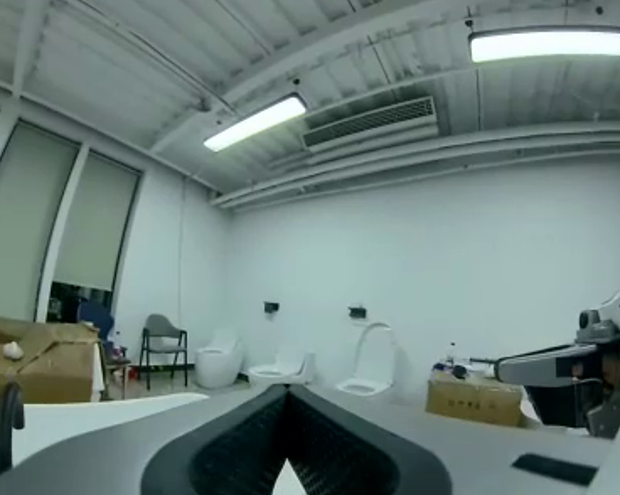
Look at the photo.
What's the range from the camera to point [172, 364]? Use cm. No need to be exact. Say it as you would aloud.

Two hundred ninety centimetres

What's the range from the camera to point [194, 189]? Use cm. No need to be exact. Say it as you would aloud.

Three hundred sixty-eight centimetres

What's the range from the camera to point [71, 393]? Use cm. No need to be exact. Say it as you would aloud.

One hundred centimetres

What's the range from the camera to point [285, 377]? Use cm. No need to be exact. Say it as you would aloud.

Two hundred twenty-six centimetres

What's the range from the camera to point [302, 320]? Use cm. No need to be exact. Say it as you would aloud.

Three hundred four centimetres

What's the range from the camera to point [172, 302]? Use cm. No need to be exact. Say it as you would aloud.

Three hundred seventeen centimetres

